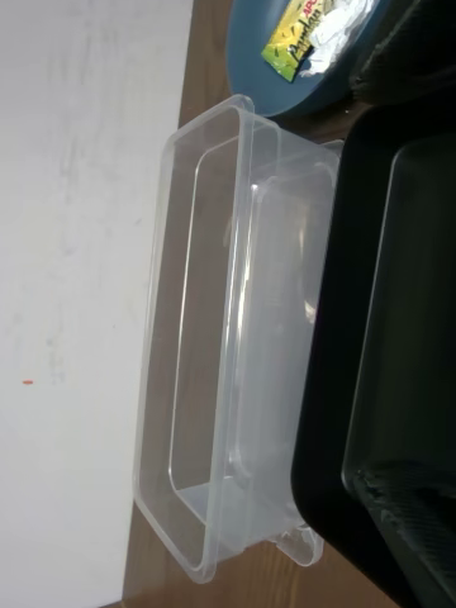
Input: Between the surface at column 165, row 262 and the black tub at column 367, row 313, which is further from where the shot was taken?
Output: The surface at column 165, row 262
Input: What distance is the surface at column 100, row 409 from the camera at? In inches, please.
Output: 23.5 inches
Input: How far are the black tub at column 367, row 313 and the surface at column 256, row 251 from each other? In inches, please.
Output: 3.7 inches
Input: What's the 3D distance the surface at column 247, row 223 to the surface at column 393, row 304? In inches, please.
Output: 4.4 inches
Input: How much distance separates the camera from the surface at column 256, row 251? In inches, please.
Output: 10.6 inches
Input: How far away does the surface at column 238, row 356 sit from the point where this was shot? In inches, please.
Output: 10.7 inches
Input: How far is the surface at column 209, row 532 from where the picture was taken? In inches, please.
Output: 10.4 inches
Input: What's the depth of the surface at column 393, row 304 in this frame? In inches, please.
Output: 10.8 inches
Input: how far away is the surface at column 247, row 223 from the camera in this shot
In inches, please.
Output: 10.2 inches
